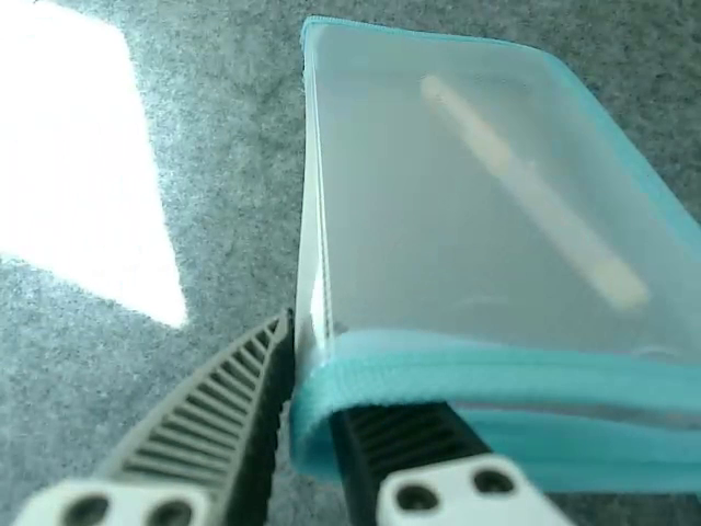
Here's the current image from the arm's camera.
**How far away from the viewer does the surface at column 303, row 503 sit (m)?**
0.200 metres

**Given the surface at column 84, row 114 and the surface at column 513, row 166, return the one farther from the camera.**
The surface at column 84, row 114

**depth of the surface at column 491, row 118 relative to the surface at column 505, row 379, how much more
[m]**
0.111 metres

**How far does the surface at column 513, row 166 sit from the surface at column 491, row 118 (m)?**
0.023 metres

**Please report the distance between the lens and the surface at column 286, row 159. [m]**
0.233 metres

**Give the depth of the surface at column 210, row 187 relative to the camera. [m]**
0.231 metres

